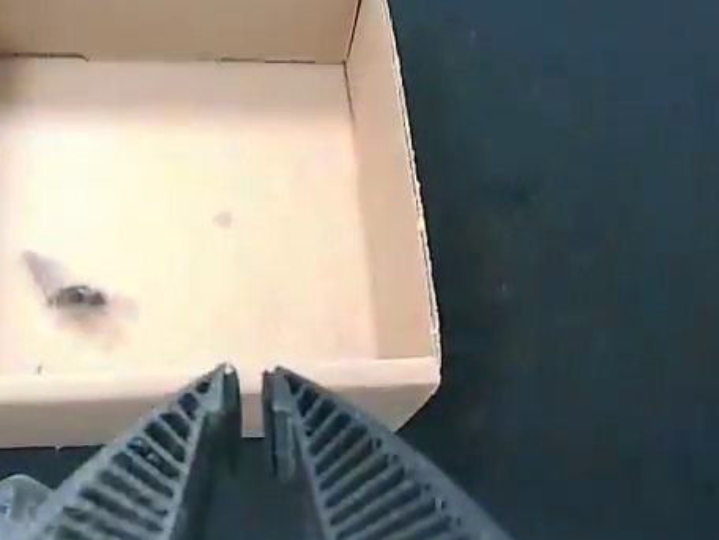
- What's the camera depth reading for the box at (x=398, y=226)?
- It's about 21.1 centimetres away.
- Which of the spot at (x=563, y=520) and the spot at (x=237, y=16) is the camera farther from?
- The spot at (x=237, y=16), by depth.
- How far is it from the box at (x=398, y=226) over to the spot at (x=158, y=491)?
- Roughly 12.8 centimetres in a straight line.
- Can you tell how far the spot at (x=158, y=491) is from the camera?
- Maybe 9.7 centimetres.
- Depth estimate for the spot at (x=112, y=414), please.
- 16.9 centimetres.
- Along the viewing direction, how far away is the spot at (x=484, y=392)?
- Close to 23.2 centimetres.
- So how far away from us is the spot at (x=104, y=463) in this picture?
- Maybe 10.0 centimetres.
